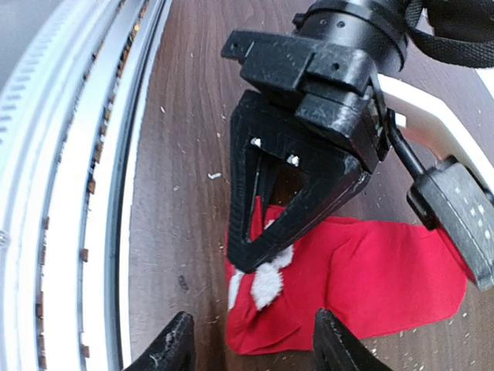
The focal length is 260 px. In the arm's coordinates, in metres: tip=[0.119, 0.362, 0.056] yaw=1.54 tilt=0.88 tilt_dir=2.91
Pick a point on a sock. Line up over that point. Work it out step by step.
Sock: pixel (371, 271)
Going straight down, the gripper lands at: (238, 319)
Gap right in the image: about 0.087 m
Gap up in the image: about 0.023 m
Image right, in the arm's axes = (cos(yaw), sin(yaw)) = (cos(1.54), sin(1.54)) = (0.031, 1.000)
Image up, in the arm's axes = (-sin(yaw), cos(yaw)) = (-1.000, 0.031)
Move = gap right * image right + gap up * image up = 0.087 * (0.031, 1.000) + 0.023 * (-1.000, 0.031) = (-0.020, 0.088) m
New position = tip + move = (0.119, 0.362) + (-0.020, 0.088) = (0.099, 0.450) m
Distance to move = sqrt((-0.020)^2 + 0.088^2) = 0.090 m
Lined up before the move (within 0.02 m)? 0.090 >= 0.02, so no
